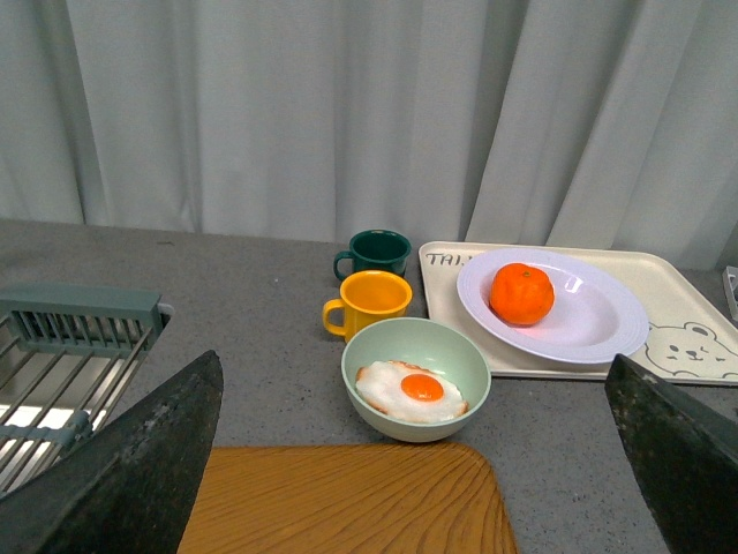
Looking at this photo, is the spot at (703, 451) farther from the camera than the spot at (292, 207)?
No

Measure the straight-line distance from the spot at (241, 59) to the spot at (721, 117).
Approximately 61.5 cm

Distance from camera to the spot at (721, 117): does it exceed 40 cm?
Yes

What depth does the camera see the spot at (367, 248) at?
Approximately 59.7 cm

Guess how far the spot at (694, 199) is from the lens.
Approximately 64.6 cm

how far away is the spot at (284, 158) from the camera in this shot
Approximately 64.6 cm

